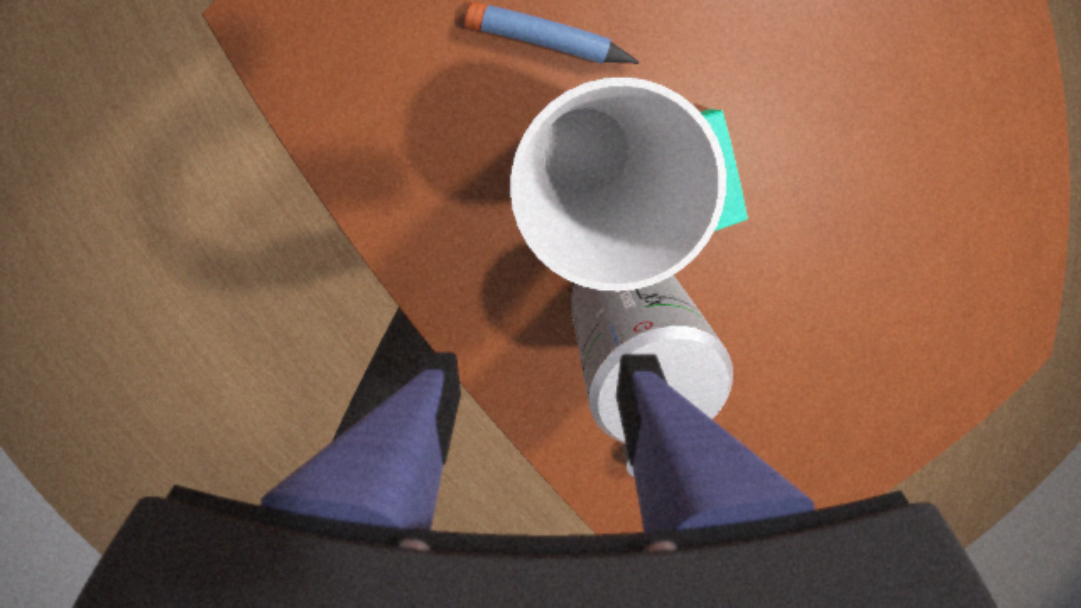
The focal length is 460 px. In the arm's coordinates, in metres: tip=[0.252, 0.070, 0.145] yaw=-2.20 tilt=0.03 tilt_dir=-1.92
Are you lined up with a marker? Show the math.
Marker: pixel (544, 34)
Where the gripper would land: (530, 200)
Offset right in the picture ≈ 0.006 m
Offset up in the picture ≈ 0.100 m
Picture right, in the arm's axes = (cos(yaw), sin(yaw)) = (cos(-2.20), sin(-2.20)) = (-0.589, -0.808)
Picture up, in the arm's axes = (-sin(yaw), cos(yaw)) = (0.808, -0.589)
Move = offset right × picture right + offset up × picture up = 0.006 × (-0.589, -0.808) + 0.100 × (0.808, -0.589) = (0.077, -0.064) m
Goal = tip + move = (0.252, 0.070) + (0.077, -0.064) = (0.329, 0.006) m
Distance to move = √(0.077² + (-0.064)²) = 0.100 m
Lined up (within 0.02 m)? 0.100 ≥ 0.02, so no
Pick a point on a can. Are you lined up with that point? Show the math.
Can: pixel (647, 330)
Where the gripper would land: (530, 200)
Offset right in the picture ≈ 0.051 m
Offset up in the picture ≈ -0.032 m
Picture right, in the arm's axes = (cos(yaw), sin(yaw)) = (cos(-2.20), sin(-2.20)) = (-0.589, -0.808)
Picture up, in the arm's axes = (-sin(yaw), cos(yaw)) = (0.808, -0.589)
Move = offset right × picture right + offset up × picture up = 0.051 × (-0.589, -0.808) + (-0.032) × (0.808, -0.589) = (-0.056, -0.022) m
Goal = tip + move = (0.252, 0.070) + (-0.056, -0.022) = (0.196, 0.048) m
Distance to move = √((-0.056)² + (-0.022)²) = 0.060 m
Lined up (within 0.02 m)? 0.060 ≥ 0.02, so no
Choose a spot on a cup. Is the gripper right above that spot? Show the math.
Cup: pixel (619, 184)
Where the gripper would land: (530, 200)
Offset right in the picture ≈ 0.052 m
Offset up in the picture ≈ 0.014 m
Picture right, in the arm's axes = (cos(yaw), sin(yaw)) = (cos(-2.20), sin(-2.20)) = (-0.589, -0.808)
Picture up, in the arm's axes = (-sin(yaw), cos(yaw)) = (0.808, -0.589)
Move = offset right × picture right + offset up × picture up = 0.052 × (-0.589, -0.808) + 0.014 × (0.808, -0.589) = (-0.019, -0.050) m
Goal = tip + move = (0.252, 0.070) + (-0.019, -0.050) = (0.233, 0.020) m
Distance to move = √((-0.019)² + (-0.050)²) = 0.053 m
Lined up (within 0.02 m)? 0.053 ≥ 0.02, so no
